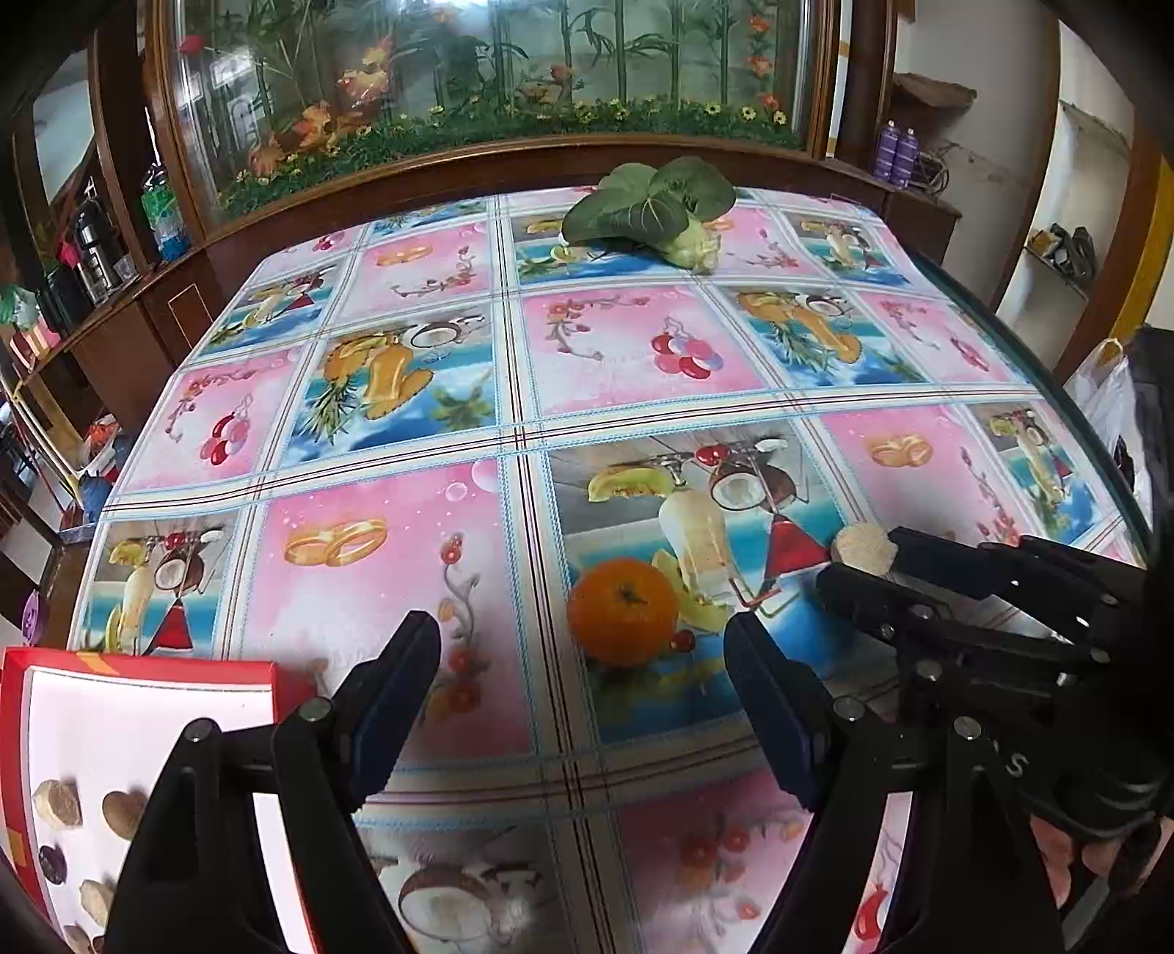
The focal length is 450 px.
which direction does the ball need to be dragged to reach the orange @ [623, 611], right or left?
left
To get to the ball in this view, which way must the leafy green vegetable slide, left or right?
right
Given a maximum jaw aperture of 20 mm, is the orange @ [623, 611] too wide to be grasped between the jaws? (Y/N)
Y.
The orange @ [623, 611] doesn't move, so does the leafy green vegetable have to travel farther from the camera or closer to the camera to get to it?
closer
